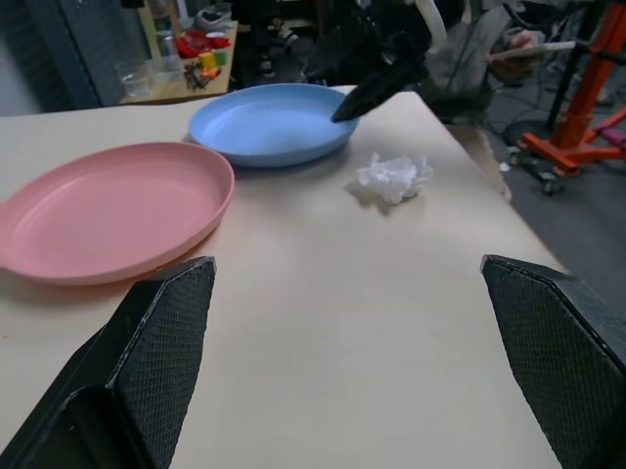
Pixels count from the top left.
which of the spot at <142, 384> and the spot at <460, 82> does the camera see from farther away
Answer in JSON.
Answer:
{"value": "spot at <460, 82>"}
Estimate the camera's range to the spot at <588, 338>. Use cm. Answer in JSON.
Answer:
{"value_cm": 6.4}
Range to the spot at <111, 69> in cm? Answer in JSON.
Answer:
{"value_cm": 105.0}
